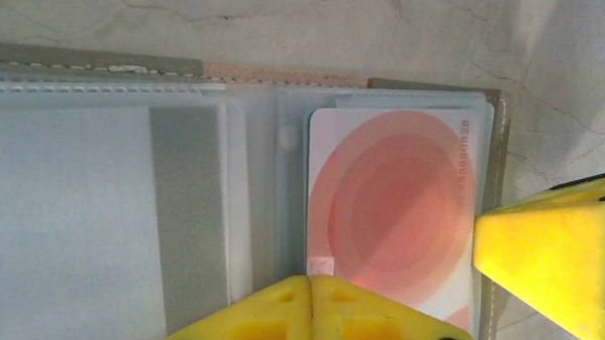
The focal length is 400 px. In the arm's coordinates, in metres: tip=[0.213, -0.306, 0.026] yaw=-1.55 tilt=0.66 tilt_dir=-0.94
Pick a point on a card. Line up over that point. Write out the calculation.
Card: pixel (391, 172)
Going straight down, the gripper lands at: (300, 290)
Error right in the image ≈ 0.024 m
Error up in the image ≈ 0.028 m
Image right, in the arm's axes = (cos(yaw), sin(yaw)) = (cos(-1.55), sin(-1.55)) = (0.021, -1.000)
Image up, in the arm's axes = (-sin(yaw), cos(yaw)) = (1.000, 0.021)
Move = error right · image right + error up · image up = 0.024 · (0.021, -1.000) + 0.028 · (1.000, 0.021) = (0.029, -0.023) m
Target = tip + move = (0.213, -0.306) + (0.029, -0.023) = (0.242, -0.329) m
Distance to move = √(0.029² + (-0.023)²) = 0.037 m
Lined up to begin with (within 0.02 m)? 0.037 ≥ 0.02, so no
